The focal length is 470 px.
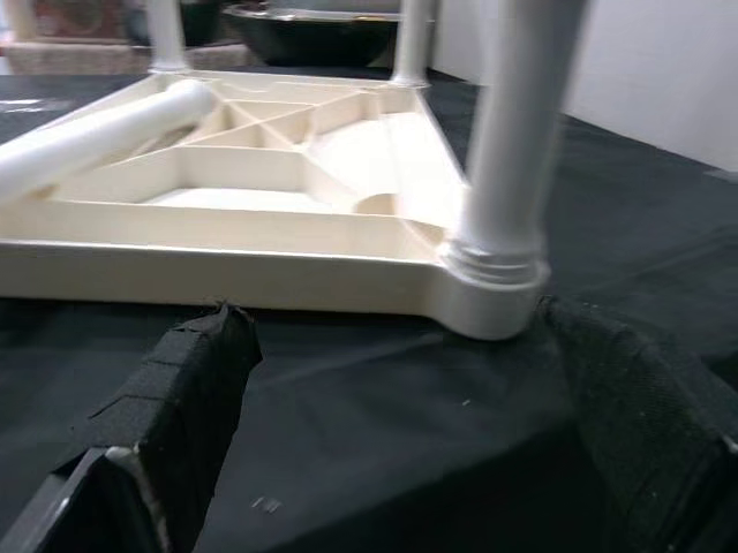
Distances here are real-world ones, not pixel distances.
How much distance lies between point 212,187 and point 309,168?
0.07m

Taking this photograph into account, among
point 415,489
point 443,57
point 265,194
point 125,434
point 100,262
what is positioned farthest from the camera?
point 443,57

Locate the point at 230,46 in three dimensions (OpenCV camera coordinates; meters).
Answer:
(-0.321, -0.510, 1.033)

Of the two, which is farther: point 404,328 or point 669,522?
point 404,328

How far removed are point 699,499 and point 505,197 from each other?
0.508ft

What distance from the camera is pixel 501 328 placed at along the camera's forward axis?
0.22 meters

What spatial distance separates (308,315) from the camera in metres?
0.23

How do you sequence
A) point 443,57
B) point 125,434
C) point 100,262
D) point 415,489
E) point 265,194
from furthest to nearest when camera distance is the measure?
point 443,57
point 265,194
point 100,262
point 415,489
point 125,434

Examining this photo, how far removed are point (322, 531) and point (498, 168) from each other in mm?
152

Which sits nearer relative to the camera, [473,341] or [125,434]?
[125,434]

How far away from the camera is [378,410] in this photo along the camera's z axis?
0.19 meters

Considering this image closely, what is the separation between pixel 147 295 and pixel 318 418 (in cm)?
10.7

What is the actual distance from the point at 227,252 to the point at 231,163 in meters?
0.15

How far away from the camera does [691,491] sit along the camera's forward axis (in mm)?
63

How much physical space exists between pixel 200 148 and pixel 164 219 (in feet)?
0.36

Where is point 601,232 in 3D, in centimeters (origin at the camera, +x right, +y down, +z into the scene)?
(16.1, -3.3, 33.7)

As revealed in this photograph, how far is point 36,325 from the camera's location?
0.711 feet

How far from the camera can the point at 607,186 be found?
427mm

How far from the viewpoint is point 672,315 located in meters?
0.25

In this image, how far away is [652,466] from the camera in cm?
7.0

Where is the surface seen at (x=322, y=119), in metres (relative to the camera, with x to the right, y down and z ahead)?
(-0.051, -0.151, 0.449)

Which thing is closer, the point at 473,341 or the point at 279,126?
the point at 473,341

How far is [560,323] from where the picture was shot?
0.10 metres
